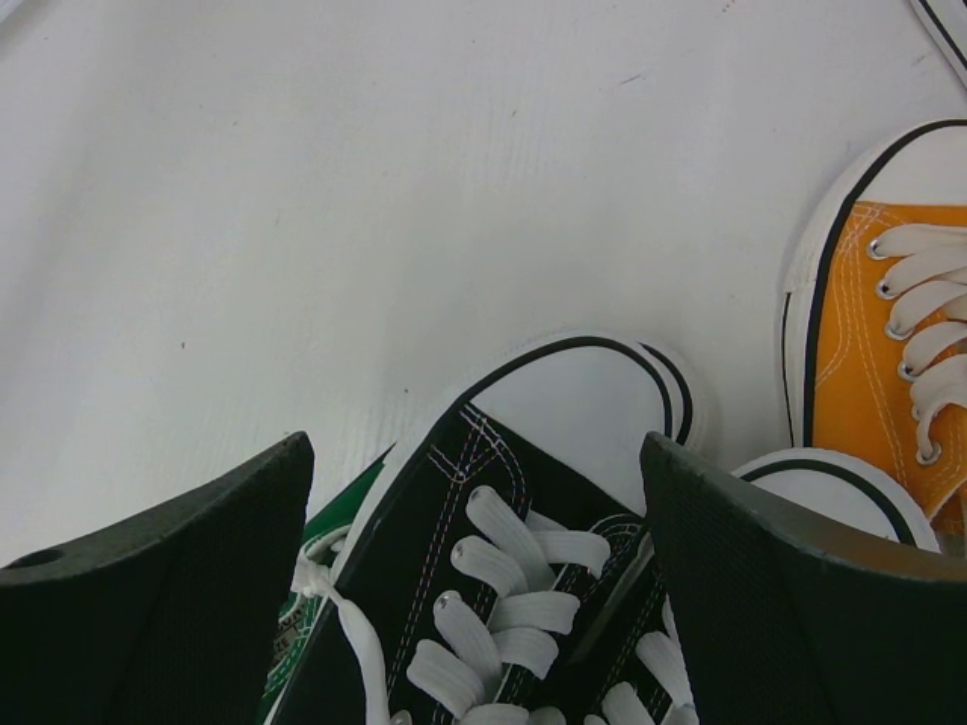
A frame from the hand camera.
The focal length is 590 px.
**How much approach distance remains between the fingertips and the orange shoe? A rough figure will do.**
Looks like 8 centimeters.

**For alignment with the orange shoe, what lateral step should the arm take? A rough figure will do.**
Maybe 15 centimeters right.

